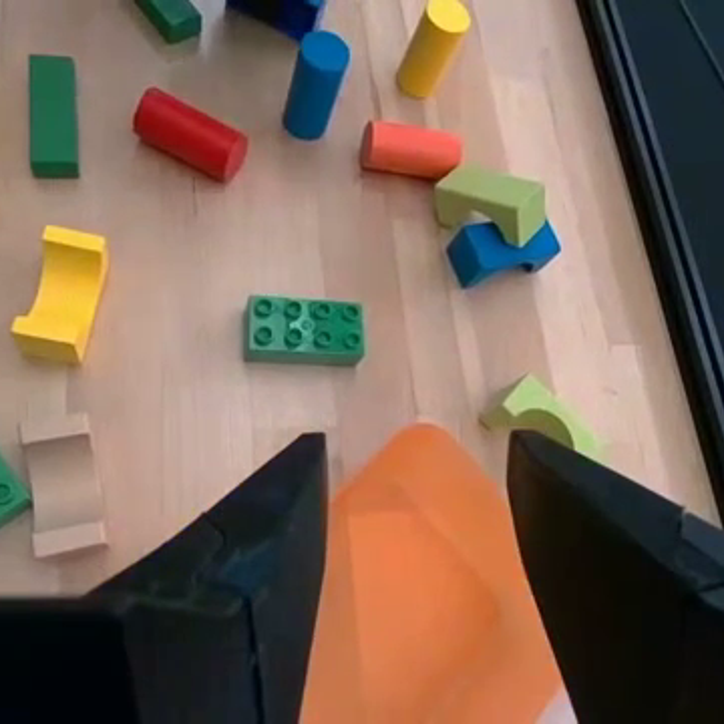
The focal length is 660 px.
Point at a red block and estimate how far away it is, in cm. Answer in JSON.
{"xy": [175, 129], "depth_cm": 37.2}
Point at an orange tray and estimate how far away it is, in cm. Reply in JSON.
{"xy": [429, 646], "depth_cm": 33.6}
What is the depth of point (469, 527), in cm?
34.4
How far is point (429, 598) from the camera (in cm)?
34.5
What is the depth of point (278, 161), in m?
0.41
